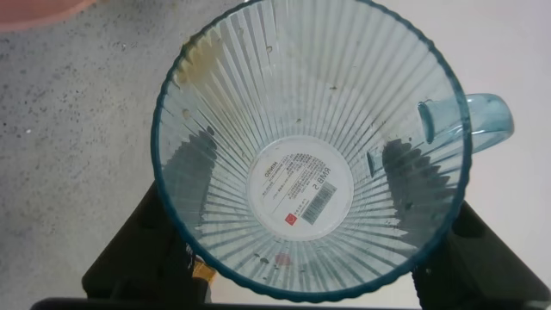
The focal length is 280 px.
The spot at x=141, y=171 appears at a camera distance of 42 centimetres.
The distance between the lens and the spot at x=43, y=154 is 25 centimetres.
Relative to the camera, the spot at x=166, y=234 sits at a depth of 8 centimetres.
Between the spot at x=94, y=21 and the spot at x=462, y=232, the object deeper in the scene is the spot at x=94, y=21.
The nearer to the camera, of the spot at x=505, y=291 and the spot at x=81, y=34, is the spot at x=505, y=291.
